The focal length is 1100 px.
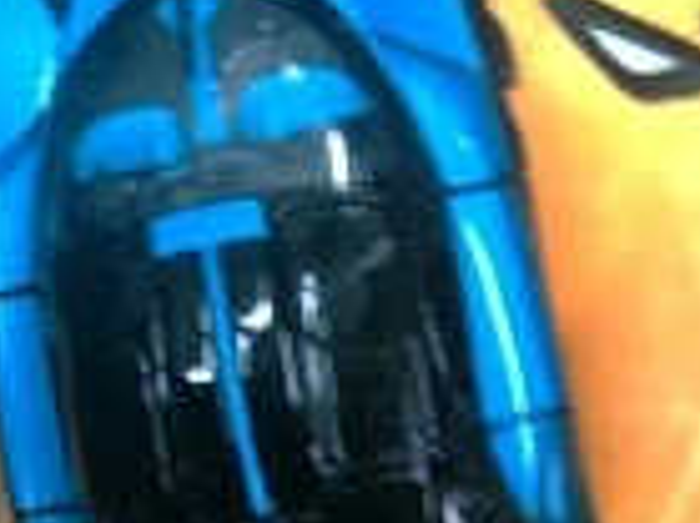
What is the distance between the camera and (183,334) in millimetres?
111

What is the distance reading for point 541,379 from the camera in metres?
0.113

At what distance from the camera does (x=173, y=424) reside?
0.111 metres

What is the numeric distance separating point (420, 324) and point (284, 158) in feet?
0.074

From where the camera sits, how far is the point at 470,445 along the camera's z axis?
110 mm

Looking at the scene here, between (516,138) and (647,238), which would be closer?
(516,138)

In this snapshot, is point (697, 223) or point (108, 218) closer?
point (108, 218)

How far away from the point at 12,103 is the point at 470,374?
0.195 ft

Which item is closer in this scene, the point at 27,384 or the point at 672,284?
the point at 27,384

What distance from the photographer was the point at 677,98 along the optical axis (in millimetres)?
144

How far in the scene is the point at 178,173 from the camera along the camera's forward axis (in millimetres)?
116

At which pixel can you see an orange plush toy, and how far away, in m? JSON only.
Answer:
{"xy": [662, 198], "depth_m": 0.140}

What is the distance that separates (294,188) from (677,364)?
0.190 feet

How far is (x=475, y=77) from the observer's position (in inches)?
4.60

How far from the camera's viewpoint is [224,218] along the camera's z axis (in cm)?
11.3

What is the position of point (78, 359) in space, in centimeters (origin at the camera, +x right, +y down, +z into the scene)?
(-2.9, 1.0, 11.6)

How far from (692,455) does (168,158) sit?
0.252 ft

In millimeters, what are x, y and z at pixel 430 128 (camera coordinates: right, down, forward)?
(8, -14, 115)
